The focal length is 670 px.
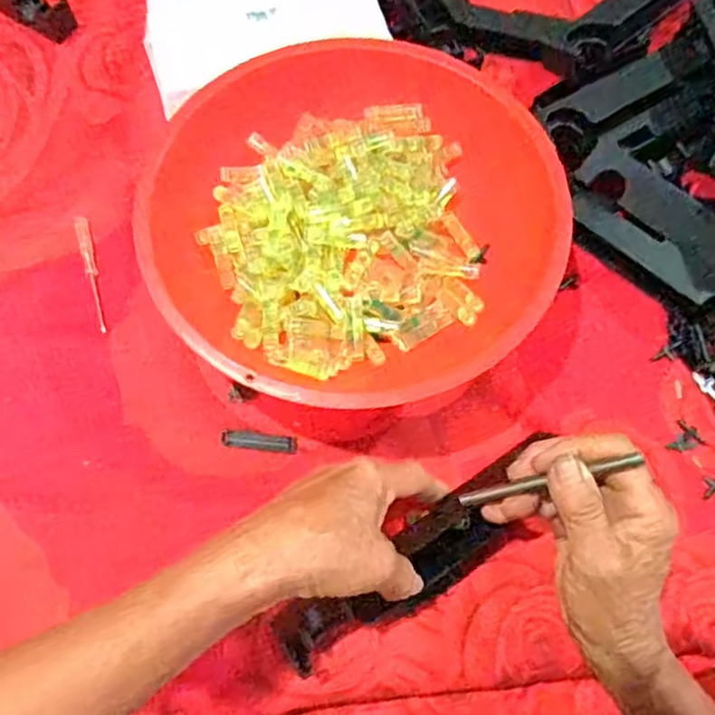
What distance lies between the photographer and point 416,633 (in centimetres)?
37.2

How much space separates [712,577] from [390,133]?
347 millimetres

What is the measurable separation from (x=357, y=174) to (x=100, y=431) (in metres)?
0.233

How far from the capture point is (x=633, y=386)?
43.8 cm

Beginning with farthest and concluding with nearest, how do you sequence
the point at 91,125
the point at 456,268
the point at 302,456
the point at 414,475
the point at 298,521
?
the point at 91,125
the point at 456,268
the point at 302,456
the point at 414,475
the point at 298,521

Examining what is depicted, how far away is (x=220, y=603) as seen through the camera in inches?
10.50

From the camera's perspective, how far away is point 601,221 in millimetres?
462

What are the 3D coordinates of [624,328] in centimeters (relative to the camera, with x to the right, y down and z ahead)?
(18.1, -1.9, 45.1)

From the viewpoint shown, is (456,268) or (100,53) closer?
(456,268)

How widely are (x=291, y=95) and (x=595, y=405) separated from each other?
0.288m

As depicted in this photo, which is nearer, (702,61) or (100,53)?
(702,61)

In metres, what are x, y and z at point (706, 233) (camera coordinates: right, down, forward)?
(0.234, -0.083, 0.447)

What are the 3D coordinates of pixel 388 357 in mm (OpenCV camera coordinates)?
(19, 0, 415)

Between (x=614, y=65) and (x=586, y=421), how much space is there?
0.874 feet

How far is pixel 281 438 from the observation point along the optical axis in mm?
403

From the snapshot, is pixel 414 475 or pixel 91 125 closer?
pixel 414 475

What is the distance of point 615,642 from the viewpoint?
32.4cm

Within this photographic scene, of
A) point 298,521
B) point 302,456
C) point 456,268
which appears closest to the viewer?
point 298,521

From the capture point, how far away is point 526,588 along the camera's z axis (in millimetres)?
386

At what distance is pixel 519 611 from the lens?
382mm

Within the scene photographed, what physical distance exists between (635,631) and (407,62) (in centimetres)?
36.4

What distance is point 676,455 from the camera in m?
0.422

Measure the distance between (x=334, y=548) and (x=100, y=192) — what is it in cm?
32.3
